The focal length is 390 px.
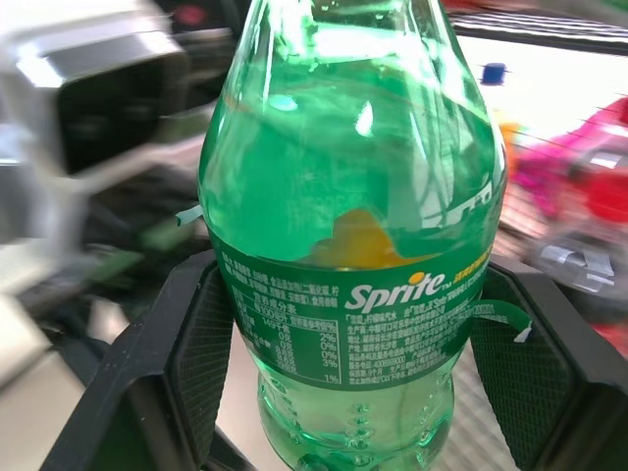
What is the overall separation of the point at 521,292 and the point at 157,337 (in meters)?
0.063

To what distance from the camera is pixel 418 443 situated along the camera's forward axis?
0.301ft

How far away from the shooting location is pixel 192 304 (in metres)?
0.069

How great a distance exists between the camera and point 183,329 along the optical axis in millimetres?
63

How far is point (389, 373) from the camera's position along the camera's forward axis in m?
0.071

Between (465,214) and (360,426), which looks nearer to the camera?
(465,214)

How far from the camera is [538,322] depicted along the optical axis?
0.064 meters

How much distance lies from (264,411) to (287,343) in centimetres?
3.8

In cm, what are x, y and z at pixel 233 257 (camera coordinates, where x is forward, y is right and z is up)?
(6.5, -1.3, -0.4)

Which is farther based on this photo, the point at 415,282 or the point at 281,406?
the point at 281,406

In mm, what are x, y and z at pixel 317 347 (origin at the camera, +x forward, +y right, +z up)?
(67, 1, -20)

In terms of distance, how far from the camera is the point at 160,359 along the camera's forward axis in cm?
5.7

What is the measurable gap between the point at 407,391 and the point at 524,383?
0.022 metres

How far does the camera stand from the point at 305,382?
0.075 meters

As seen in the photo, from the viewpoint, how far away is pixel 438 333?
0.070m

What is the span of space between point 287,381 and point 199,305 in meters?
0.024

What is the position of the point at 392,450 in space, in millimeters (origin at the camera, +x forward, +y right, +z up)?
(89, 18, -50)

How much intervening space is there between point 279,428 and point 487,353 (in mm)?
51

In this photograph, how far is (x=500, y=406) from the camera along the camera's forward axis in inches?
2.86

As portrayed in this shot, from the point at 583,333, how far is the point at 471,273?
19mm

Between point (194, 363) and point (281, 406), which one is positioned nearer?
point (194, 363)
